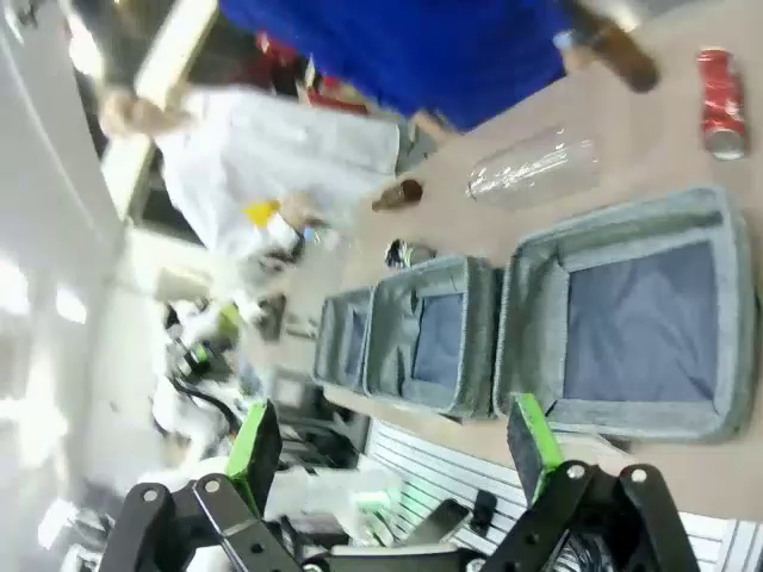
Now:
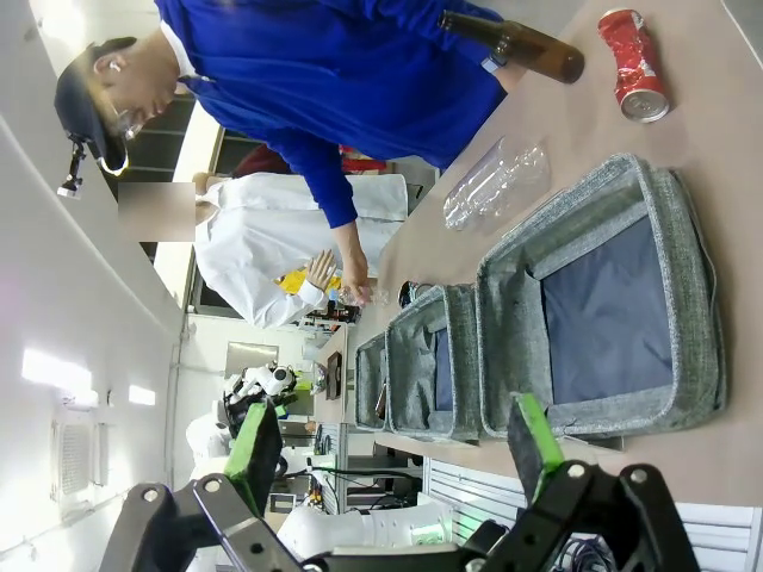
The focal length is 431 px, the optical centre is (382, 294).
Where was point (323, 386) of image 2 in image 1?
[261, 326]
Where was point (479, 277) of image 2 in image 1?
[513, 257]
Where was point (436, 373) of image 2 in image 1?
[419, 340]
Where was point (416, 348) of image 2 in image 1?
[400, 311]
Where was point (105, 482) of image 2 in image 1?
[24, 396]
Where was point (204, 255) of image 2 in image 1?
[176, 169]
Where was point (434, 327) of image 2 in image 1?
[425, 292]
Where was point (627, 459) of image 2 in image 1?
[632, 460]
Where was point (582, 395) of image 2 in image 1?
[598, 393]
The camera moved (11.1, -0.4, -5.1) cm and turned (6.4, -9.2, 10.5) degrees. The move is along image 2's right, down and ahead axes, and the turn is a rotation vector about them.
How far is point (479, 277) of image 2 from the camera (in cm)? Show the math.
Match in image 1: (513, 257)
Lens distortion: small
With the camera's turn undone = (513, 257) rotated by (-6.4, 9.2, -10.5) degrees = (586, 273)
Parallax in x = 586 - 479 = 107 px
Pixels from centre = 586 - 382 = 204 px
Depth = (focal length * move right - pixels from centre * move ahead) / parallax = (431 * 11.1 - 204 * (-5.1)) / 107 = (4784.1 - (-1040.4)) / 107 = 5824.5 / 107 = 54.4 cm
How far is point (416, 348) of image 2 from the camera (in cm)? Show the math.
Match in image 1: (400, 311)
Lens distortion: small
With the camera's turn undone = (400, 311) rotated by (-6.4, 9.2, -10.5) degrees = (478, 350)
Parallax in x = 478 - 416 = 62 px
Pixels from centre = 478 - 382 = 96 px
Depth = (focal length * move right - pixels from centre * move ahead) / parallax = (431 * 11.1 - 96 * (-5.1)) / 62 = (4784.1 - (-489.6)) / 62 = 5273.7 / 62 = 85.1 cm
